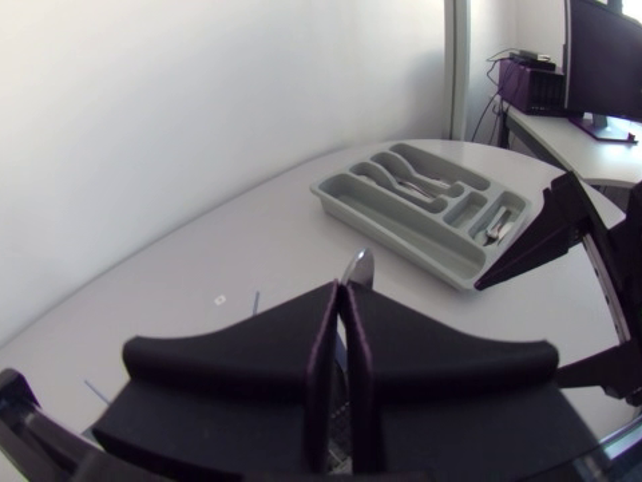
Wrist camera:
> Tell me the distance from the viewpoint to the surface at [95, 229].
52.2 centimeters.
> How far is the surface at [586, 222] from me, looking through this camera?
Close to 13.7 centimeters.
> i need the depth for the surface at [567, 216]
The depth is 14.4 centimeters.
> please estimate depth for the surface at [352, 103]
Looks like 82.3 centimeters.
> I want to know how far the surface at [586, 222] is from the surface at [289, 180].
That's roughly 66.3 centimeters.
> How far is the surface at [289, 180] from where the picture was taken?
About 73.6 centimeters.
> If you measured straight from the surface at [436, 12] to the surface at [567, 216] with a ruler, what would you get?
Just about 112.6 centimeters.
